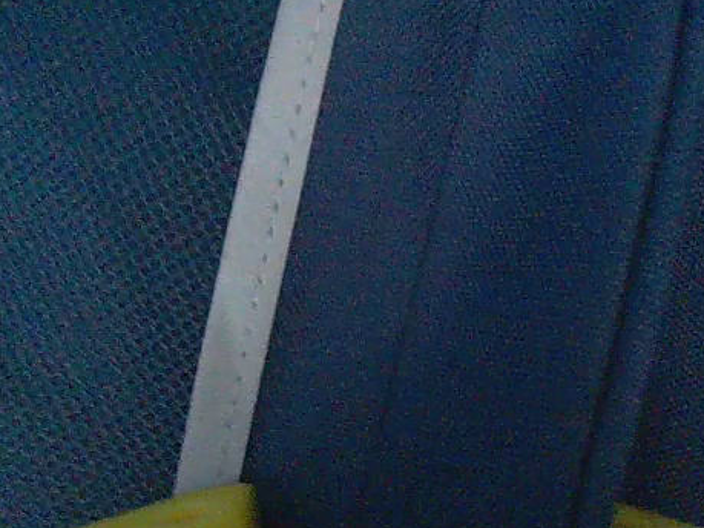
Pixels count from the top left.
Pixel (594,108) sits 82 mm from the camera.
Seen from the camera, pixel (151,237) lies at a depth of 90 mm.
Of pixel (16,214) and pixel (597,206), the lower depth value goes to pixel (597,206).
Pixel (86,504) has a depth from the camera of 85 mm.
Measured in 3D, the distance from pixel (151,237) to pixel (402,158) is 39 mm.
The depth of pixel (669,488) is 87 mm.
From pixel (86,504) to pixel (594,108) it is 91 mm.
